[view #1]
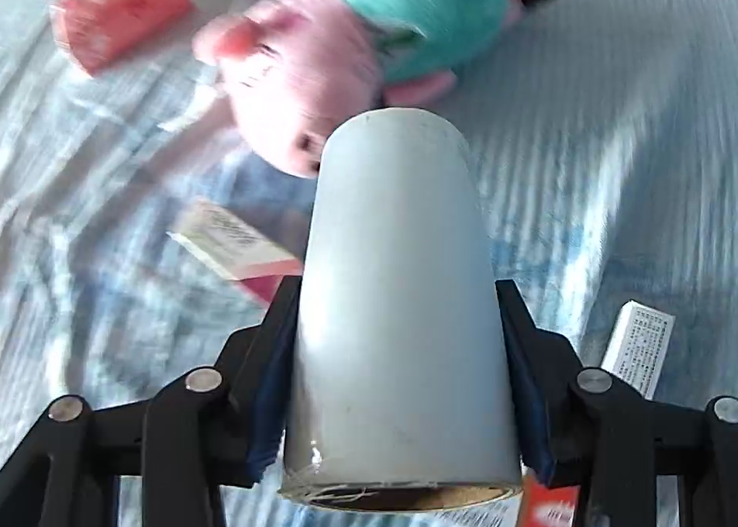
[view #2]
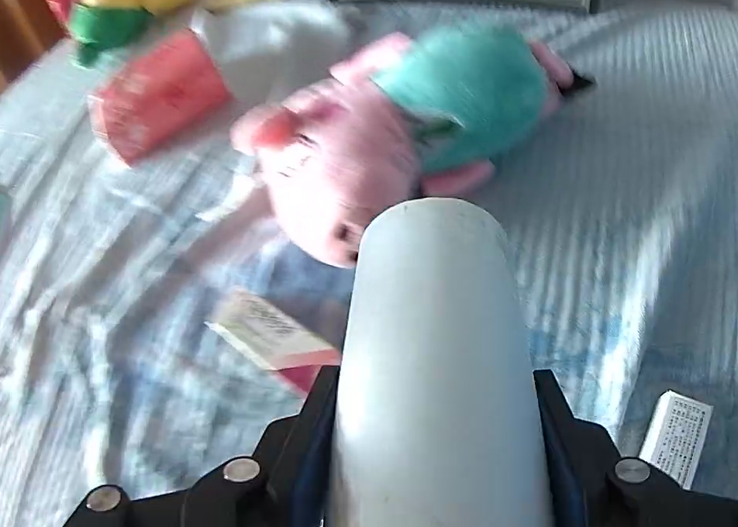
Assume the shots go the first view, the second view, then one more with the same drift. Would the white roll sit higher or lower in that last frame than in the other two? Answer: Lower.
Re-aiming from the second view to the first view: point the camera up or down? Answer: Down.
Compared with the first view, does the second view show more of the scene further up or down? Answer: Up.
